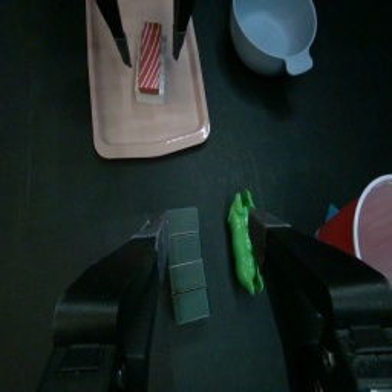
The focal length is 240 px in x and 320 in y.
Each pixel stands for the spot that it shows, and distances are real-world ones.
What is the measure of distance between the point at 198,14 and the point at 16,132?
29.3 centimetres

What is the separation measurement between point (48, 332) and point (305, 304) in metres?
0.284

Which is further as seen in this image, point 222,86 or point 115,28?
point 222,86

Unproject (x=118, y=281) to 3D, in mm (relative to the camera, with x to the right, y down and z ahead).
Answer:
(-22, 18, 66)

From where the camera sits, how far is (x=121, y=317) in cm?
6.0

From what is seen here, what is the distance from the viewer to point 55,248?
0.279 metres

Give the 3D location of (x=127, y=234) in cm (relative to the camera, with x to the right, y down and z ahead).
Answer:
(-8.4, 3.7, 29.3)

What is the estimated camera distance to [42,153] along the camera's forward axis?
0.301 metres

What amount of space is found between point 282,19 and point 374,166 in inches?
8.83

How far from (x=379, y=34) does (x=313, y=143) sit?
23.9cm

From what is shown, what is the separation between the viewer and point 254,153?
0.341m

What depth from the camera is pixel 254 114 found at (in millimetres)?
357

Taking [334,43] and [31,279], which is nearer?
[31,279]

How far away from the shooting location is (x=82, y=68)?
1.095ft

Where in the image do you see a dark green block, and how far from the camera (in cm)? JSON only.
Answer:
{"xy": [182, 264], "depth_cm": 26.6}

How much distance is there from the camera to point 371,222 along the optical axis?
9.99 inches

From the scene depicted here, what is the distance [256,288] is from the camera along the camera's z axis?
0.920ft
